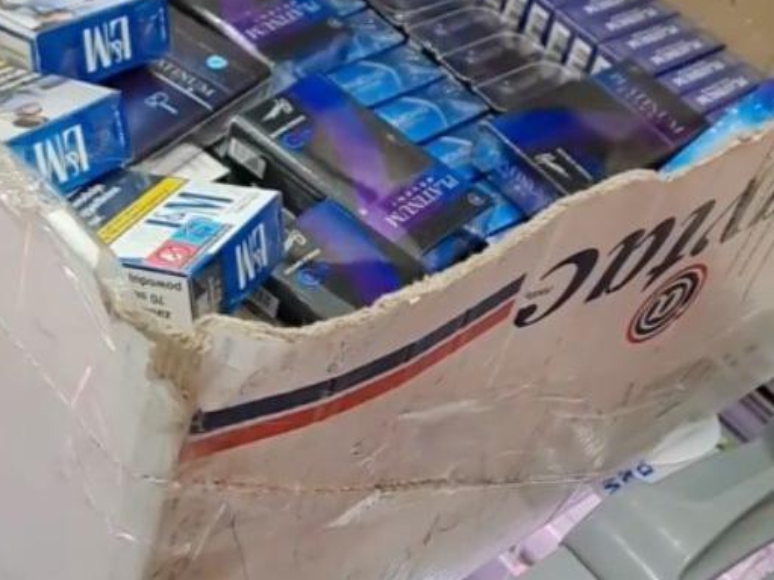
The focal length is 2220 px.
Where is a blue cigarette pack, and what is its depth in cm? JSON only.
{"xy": [352, 164], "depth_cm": 84.2}
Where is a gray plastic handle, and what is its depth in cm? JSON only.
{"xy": [703, 520], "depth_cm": 84.0}
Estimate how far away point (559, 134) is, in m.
0.892
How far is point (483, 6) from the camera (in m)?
1.008
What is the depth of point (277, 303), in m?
0.779
